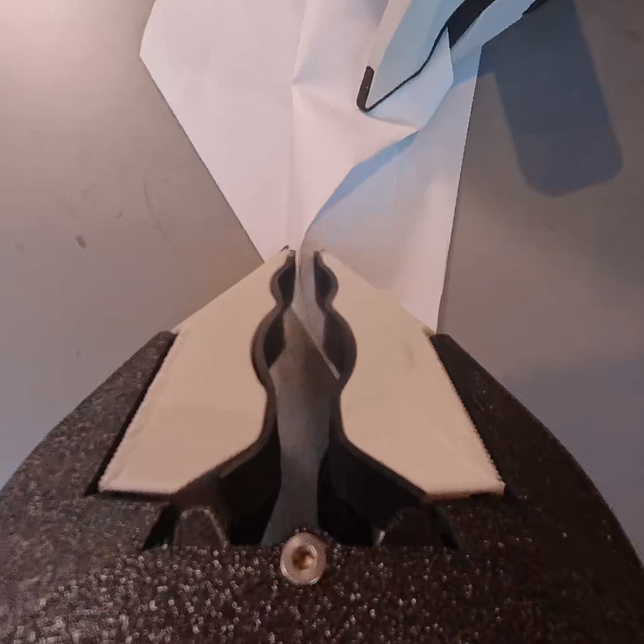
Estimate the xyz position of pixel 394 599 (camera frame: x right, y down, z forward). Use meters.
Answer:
(0.009, 0.032, 0.051)

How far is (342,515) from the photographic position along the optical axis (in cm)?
15.3

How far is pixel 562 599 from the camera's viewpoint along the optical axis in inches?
2.15

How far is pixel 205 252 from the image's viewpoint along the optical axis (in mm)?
156

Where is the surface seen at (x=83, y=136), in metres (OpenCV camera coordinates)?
(-0.094, -0.074, 0.154)

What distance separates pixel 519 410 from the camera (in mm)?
80

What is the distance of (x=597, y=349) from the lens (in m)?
0.171

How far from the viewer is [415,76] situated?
0.511 ft

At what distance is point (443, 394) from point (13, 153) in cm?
17.6

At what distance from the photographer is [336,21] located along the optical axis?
0.562 feet

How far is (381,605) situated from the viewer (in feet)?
0.165

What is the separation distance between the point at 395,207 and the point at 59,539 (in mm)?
150

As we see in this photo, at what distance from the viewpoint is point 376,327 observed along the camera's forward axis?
0.099 m

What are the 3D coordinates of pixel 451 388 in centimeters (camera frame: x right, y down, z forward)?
(2.6, 1.3, 8.4)
